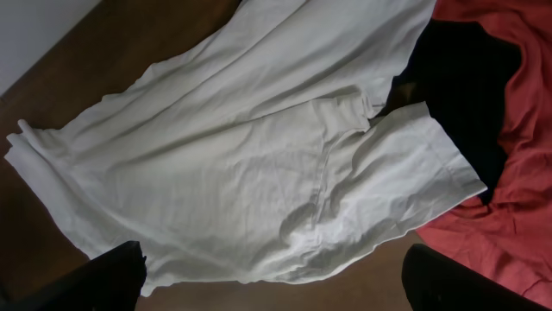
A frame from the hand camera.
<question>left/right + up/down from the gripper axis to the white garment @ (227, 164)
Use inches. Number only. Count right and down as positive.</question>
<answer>(-2.7, 4.2)</answer>
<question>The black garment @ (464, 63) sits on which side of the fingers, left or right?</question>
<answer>right</answer>
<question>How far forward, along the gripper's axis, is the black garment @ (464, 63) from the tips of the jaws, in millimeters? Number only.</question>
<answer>235</answer>
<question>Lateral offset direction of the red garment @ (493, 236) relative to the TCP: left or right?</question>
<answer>right</answer>
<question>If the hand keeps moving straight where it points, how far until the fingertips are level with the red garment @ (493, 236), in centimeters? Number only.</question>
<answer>17.1</answer>
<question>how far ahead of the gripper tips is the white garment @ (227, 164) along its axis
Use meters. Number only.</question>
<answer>0.284</answer>
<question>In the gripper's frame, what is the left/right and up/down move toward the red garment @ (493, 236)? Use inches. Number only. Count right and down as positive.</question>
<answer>(9.5, 5.4)</answer>
